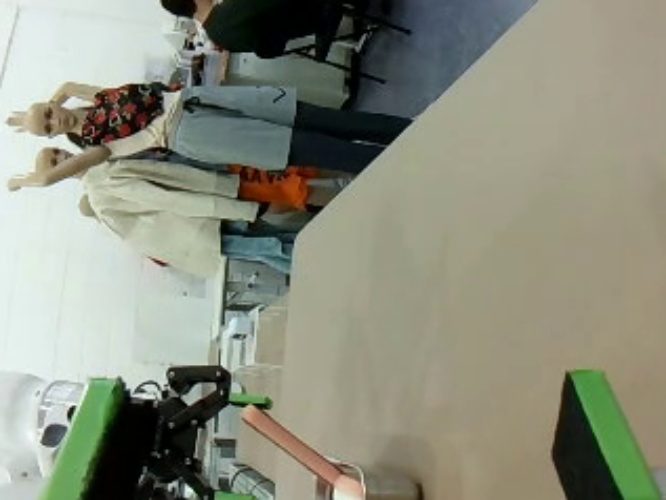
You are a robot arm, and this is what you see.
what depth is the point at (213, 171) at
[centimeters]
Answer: ~315.4 cm
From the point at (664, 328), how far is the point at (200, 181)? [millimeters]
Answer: ~2859 mm
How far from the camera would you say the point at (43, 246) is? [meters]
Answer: ~4.841 m
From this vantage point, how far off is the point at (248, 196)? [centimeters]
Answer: ~320.6 cm
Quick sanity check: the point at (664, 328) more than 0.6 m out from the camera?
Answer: No
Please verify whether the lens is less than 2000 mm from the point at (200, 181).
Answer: No
